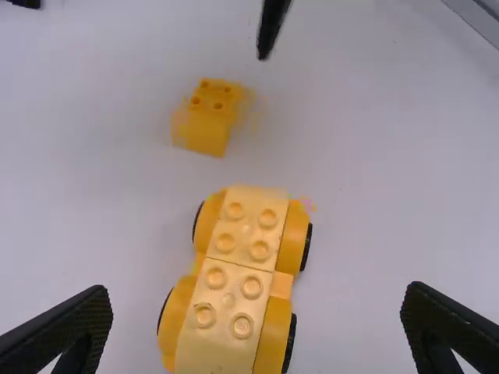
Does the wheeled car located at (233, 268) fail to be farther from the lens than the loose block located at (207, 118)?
Yes.
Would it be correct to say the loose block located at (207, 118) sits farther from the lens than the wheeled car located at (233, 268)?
Yes.
